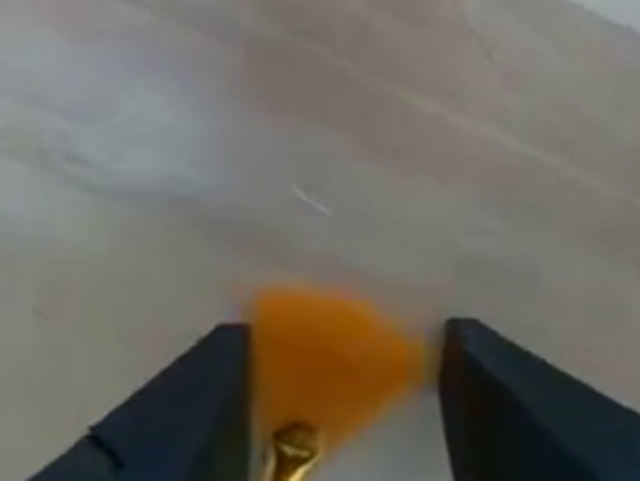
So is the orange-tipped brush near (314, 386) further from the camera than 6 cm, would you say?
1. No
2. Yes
2
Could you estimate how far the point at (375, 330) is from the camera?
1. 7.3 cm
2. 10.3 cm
2
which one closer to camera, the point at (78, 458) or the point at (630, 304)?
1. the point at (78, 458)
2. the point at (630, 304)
1
